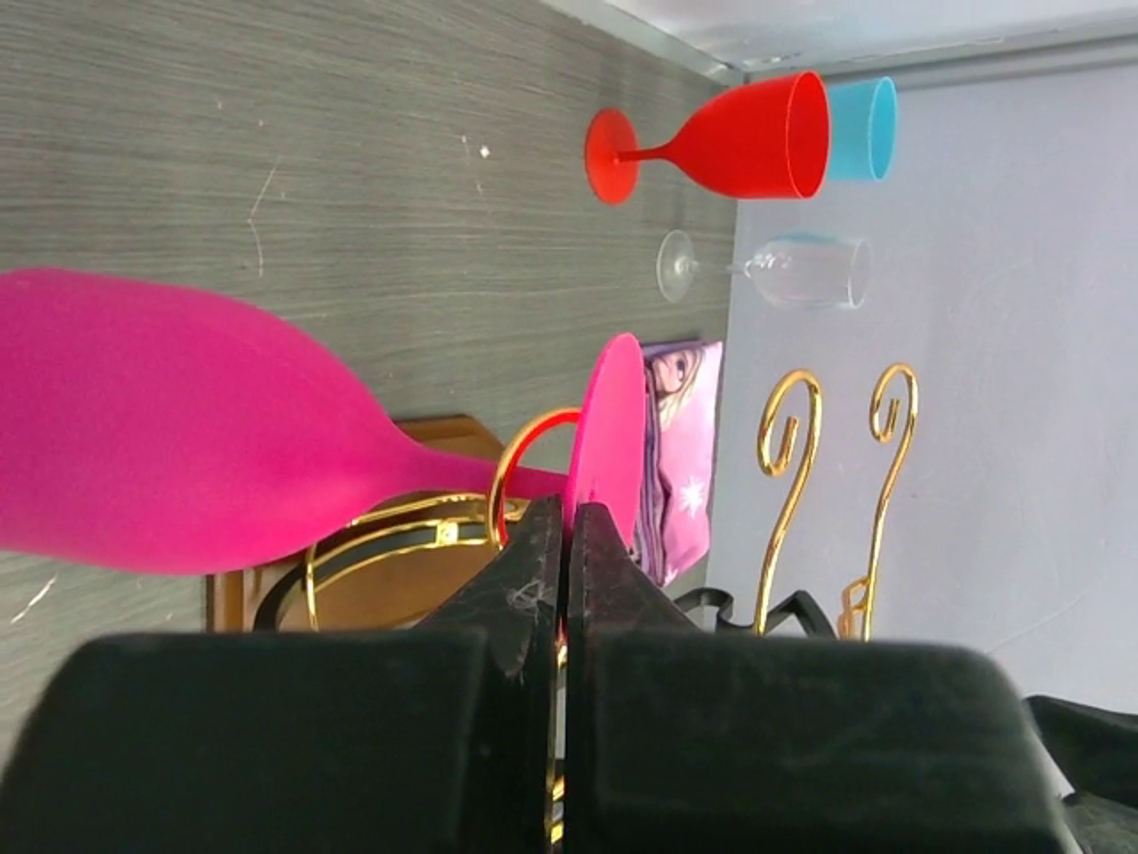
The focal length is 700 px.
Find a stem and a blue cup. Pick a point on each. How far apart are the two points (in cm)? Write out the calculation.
Stem: pixel (466, 470), depth ≈ 14.0 cm
Blue cup: pixel (866, 128), depth ≈ 57.4 cm
Difference across the image ≈ 37.1 cm
Depth difference = 57.4 - 14.0 = 43.4 cm
Distance = √(difference across the image² + depth difference²) = √(37.1² + 43.4²) = 57.1 cm
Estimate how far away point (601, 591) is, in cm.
9.3
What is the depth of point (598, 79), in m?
0.55
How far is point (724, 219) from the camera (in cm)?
75.3
